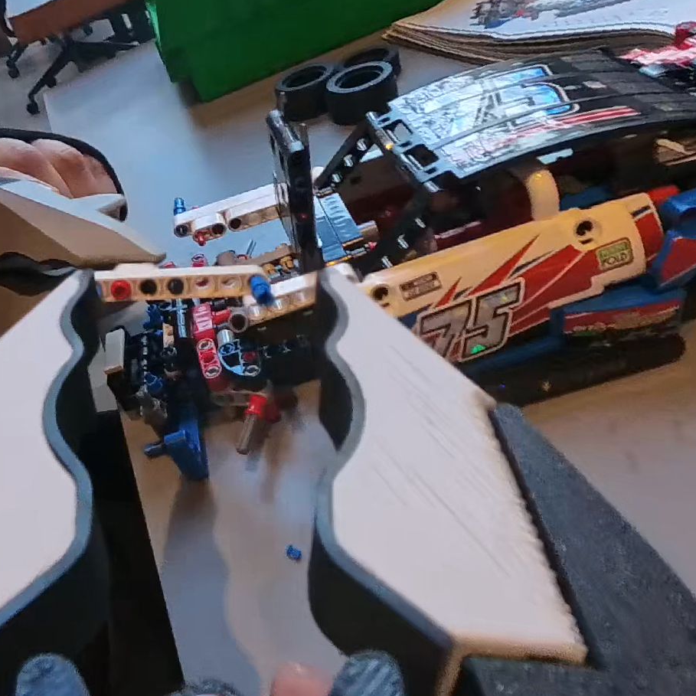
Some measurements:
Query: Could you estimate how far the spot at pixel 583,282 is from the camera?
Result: around 21.2 centimetres
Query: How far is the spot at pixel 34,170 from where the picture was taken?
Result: around 23.8 centimetres
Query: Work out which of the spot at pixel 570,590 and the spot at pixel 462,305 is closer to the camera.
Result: the spot at pixel 570,590
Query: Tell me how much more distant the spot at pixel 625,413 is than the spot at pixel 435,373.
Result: around 10.9 centimetres
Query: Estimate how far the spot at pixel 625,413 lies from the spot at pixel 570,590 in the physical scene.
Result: around 15.3 centimetres
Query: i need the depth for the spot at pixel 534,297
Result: around 21.0 centimetres
